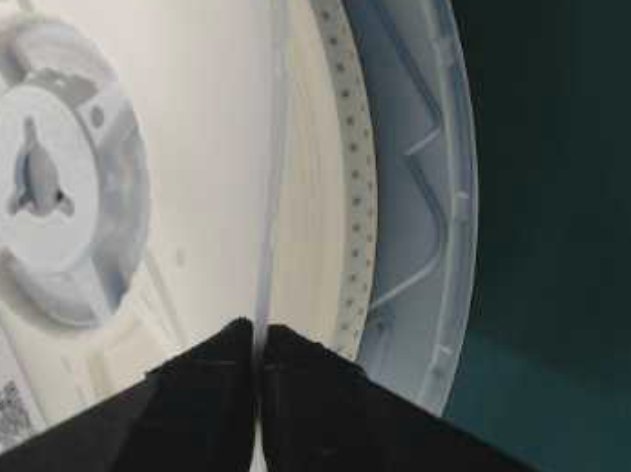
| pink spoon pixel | Not in the image. |
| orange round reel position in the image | Not in this picture. |
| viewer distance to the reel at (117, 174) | 20 centimeters. |
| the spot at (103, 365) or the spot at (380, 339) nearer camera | The spot at (380, 339). |
